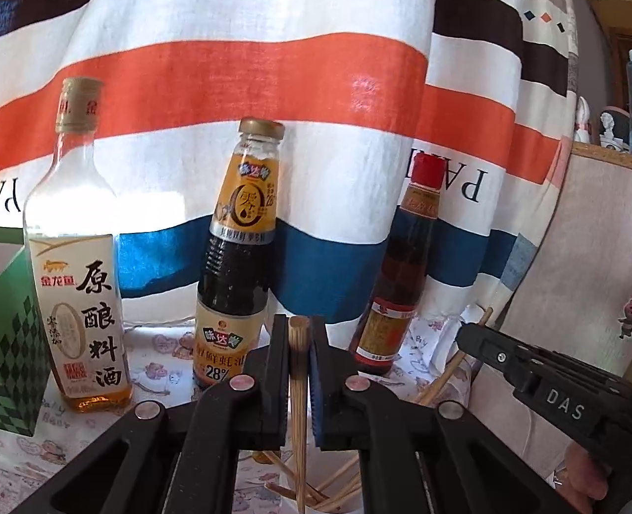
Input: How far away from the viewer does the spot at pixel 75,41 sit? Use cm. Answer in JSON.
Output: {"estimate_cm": 12.2}
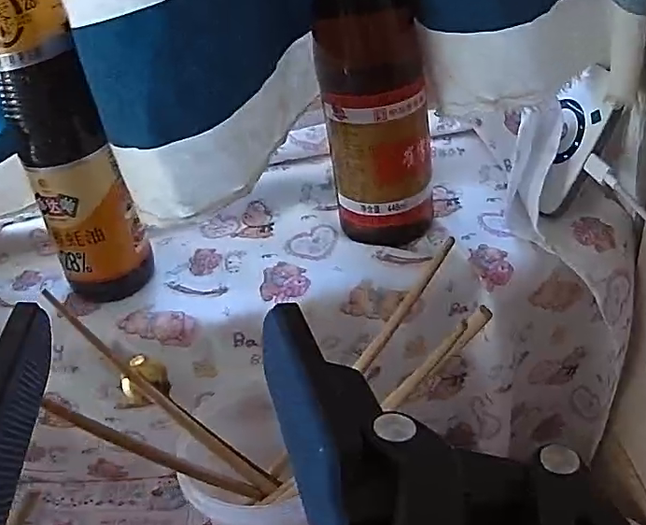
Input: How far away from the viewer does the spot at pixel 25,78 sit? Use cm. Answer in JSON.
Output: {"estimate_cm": 25.4}
